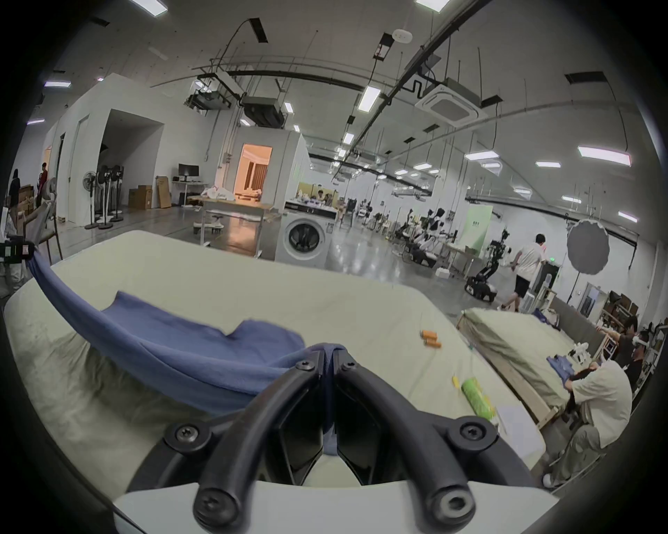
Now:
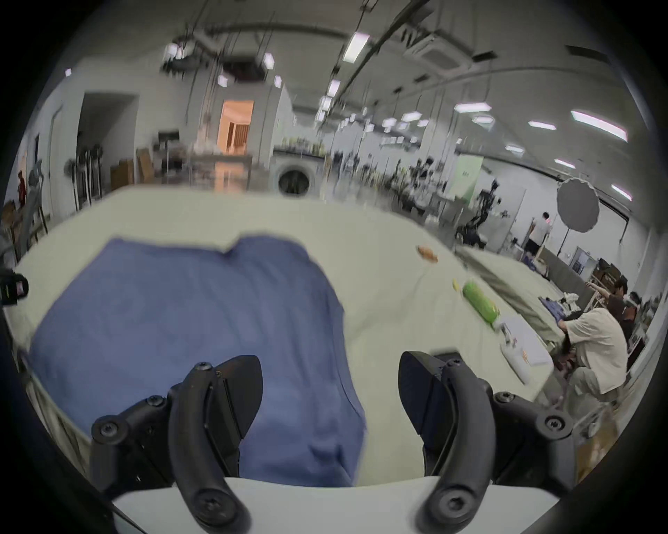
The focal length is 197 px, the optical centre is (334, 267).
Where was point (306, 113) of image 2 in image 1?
[322, 160]
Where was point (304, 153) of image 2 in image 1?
[315, 207]
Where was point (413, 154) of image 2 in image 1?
[424, 202]
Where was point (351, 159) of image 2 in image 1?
[364, 206]
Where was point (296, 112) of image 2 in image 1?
[312, 159]
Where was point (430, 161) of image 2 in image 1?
[441, 212]
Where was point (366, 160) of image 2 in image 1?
[379, 208]
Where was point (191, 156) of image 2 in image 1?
[207, 200]
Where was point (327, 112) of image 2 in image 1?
[342, 161]
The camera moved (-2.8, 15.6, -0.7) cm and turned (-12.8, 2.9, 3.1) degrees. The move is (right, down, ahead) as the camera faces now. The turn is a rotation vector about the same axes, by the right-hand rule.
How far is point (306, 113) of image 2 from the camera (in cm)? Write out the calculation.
In image 1: (322, 160)
Lens distortion: too large to triangulate
Depth: about 632.0 cm
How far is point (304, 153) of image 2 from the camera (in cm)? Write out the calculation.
In image 1: (315, 207)
Lens distortion: too large to triangulate
Depth: about 188.3 cm
